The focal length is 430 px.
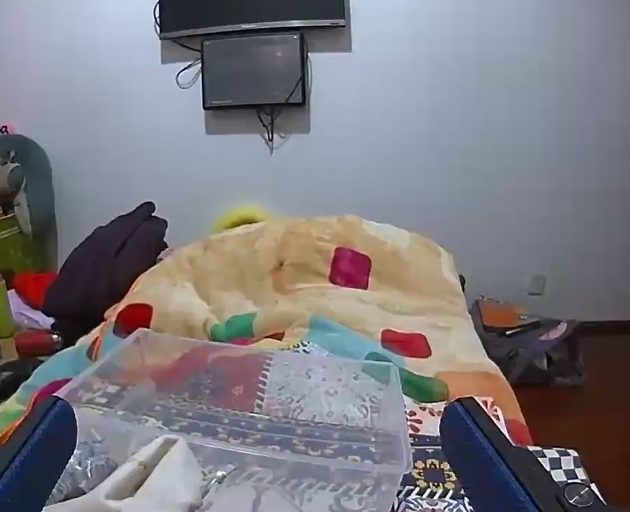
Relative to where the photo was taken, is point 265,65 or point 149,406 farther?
point 265,65

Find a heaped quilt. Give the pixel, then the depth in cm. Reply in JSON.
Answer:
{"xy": [311, 280], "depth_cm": 88.8}

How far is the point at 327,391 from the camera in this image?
0.429 meters

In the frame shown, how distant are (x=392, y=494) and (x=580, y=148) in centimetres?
186.8

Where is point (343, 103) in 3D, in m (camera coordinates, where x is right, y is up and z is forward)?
(0.122, 0.587, 1.619)

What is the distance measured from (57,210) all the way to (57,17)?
931 mm

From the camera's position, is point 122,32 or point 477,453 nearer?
point 477,453

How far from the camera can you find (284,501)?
256mm

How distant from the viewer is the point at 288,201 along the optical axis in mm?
1736

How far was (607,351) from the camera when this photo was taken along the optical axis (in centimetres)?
170.8

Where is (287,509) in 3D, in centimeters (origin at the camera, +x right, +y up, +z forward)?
(-1.4, -17.0, 25.8)

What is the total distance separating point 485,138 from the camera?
1628 mm

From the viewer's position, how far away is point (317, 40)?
1.550m

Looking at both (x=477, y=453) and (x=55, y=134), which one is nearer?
(x=477, y=453)

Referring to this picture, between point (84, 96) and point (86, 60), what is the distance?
0.163 m

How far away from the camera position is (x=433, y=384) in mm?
579

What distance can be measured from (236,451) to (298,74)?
4.937 ft

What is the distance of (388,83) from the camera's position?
1.589 m
